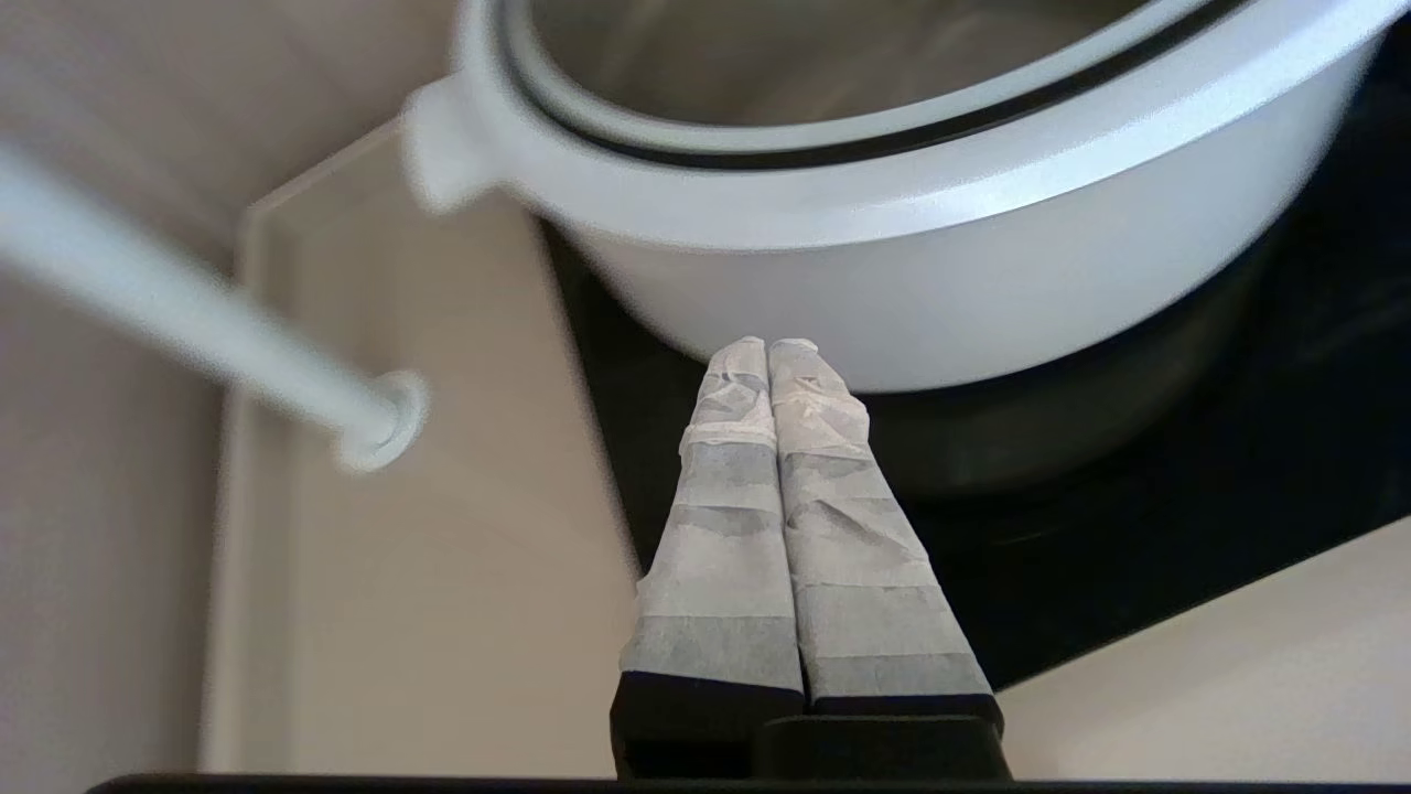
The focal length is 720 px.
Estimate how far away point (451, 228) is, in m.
0.428
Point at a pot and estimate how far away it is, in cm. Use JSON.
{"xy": [977, 222], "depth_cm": 19.0}
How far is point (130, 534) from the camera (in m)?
0.340
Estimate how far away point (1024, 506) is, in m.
0.246
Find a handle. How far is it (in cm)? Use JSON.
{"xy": [453, 174], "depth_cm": 29.4}
